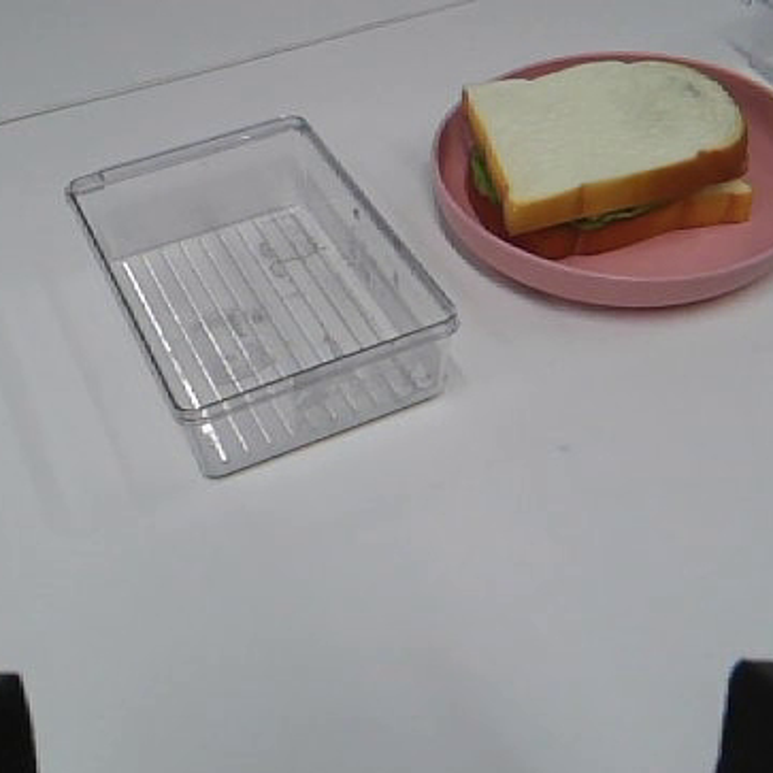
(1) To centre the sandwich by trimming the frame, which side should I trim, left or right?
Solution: left
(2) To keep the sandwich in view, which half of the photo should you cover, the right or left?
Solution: left
